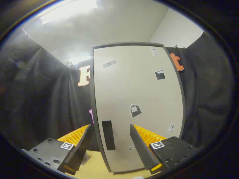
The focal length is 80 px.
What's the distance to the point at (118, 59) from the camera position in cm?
about 30.6 centimeters
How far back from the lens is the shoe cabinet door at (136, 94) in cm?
about 27.3 centimeters
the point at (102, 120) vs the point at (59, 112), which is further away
the point at (59, 112)
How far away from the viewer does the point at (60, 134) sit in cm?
about 53.7 centimeters
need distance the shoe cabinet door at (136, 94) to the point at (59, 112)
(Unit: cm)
about 81.7 centimeters
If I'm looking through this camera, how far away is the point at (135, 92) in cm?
about 27.5 centimeters
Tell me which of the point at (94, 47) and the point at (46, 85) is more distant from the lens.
the point at (46, 85)
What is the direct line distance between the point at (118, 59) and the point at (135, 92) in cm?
about 16.3 centimeters
